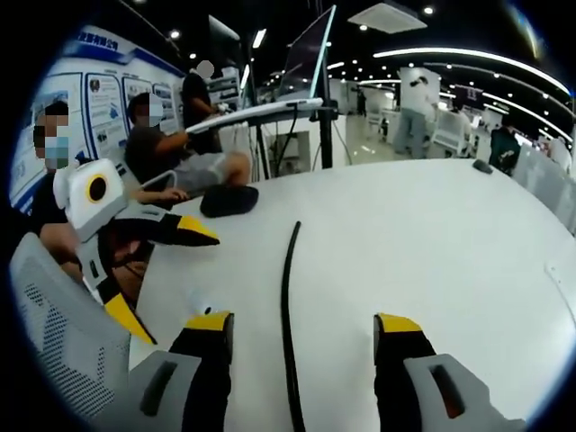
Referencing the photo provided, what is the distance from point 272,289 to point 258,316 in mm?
30

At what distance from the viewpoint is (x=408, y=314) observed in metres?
0.128

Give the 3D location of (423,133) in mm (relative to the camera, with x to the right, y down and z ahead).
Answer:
(2027, -1414, 2252)

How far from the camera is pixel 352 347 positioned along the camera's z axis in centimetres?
11.5

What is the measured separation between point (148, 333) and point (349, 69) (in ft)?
20.423

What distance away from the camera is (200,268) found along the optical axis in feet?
0.636

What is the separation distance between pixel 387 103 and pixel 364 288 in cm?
592.4

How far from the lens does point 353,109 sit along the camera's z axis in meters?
4.618

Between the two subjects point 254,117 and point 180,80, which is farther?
point 180,80

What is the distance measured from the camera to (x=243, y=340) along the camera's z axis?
12.7 cm

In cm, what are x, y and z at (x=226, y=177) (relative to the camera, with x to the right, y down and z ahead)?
(-41.5, -27.8, 108.4)

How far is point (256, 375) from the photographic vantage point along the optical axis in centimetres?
10.2

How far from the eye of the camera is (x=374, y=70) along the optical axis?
3.770 meters

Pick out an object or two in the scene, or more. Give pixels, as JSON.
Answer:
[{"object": "cable", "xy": [285, 298]}]

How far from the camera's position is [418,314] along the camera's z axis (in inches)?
4.93

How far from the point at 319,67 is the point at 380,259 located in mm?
357

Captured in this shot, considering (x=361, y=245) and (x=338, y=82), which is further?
(x=338, y=82)

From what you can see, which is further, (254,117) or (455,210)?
(254,117)
